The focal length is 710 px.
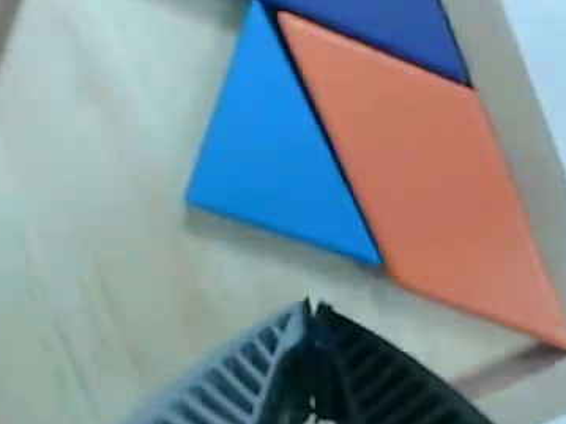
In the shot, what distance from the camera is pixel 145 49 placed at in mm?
120

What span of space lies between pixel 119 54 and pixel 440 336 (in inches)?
2.90

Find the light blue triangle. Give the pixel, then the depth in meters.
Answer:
(267, 137), 0.114 meters

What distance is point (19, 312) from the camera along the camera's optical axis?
0.409 feet

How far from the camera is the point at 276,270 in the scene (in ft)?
0.410

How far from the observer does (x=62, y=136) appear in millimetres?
122

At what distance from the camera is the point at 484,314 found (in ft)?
0.389

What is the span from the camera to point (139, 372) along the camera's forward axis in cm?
12.7

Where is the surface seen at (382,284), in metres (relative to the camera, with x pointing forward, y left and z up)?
(0.125, -0.018, -0.013)

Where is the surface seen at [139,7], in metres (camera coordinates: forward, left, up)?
(0.119, 0.023, 0.033)

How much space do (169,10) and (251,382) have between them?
6.1 centimetres

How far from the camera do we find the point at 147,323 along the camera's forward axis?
0.126m

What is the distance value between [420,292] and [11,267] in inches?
2.68

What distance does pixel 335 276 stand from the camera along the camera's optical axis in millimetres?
125

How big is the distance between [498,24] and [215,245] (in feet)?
0.197
